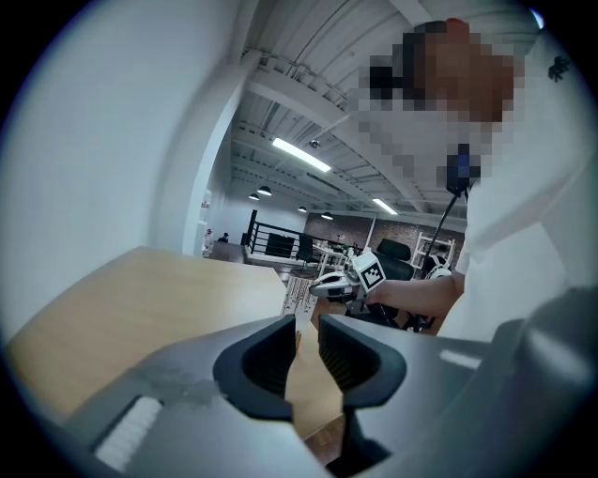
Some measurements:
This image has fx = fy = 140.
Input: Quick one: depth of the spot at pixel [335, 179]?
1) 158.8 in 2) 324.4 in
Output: 1
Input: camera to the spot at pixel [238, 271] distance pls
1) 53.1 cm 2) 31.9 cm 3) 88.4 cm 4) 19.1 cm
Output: 3
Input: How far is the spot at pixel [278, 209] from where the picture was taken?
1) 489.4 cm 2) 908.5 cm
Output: 1
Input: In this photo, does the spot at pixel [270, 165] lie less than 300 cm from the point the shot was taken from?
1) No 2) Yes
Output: 1
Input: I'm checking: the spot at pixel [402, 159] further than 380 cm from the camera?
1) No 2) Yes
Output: 1
